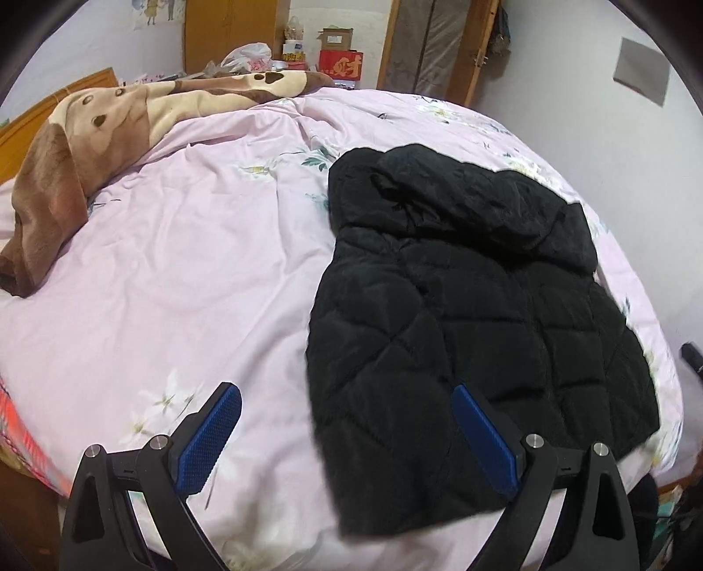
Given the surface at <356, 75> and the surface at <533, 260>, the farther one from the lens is the surface at <356, 75>.
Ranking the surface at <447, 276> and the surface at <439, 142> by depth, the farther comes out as the surface at <439, 142>.
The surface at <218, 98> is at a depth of twenty-three inches.
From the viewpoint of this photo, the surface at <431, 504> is six inches away.
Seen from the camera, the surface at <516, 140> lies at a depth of twenty-nine inches.
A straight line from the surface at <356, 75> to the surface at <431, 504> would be one hundred thirteen inches long.
